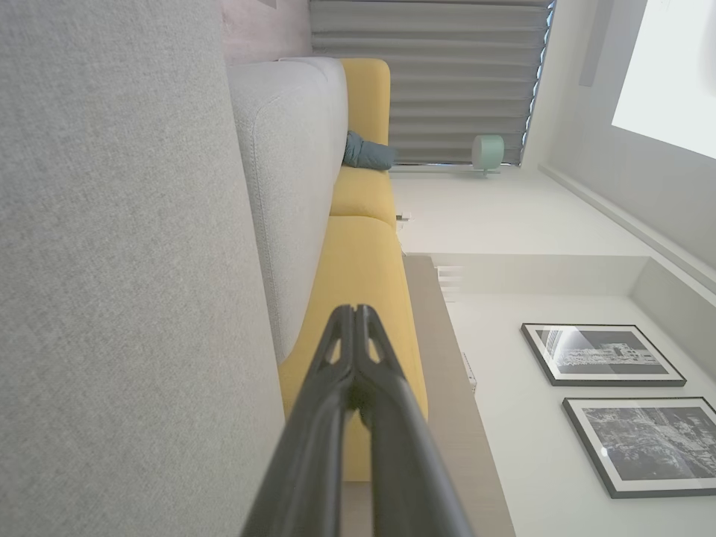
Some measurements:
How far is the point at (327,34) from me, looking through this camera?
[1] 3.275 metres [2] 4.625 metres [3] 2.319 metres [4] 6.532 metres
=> 1
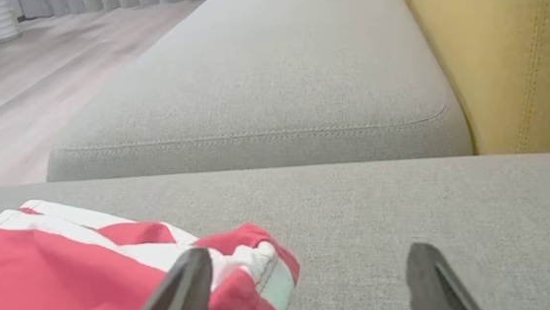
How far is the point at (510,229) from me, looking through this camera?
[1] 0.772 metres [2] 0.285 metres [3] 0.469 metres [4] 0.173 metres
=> 2
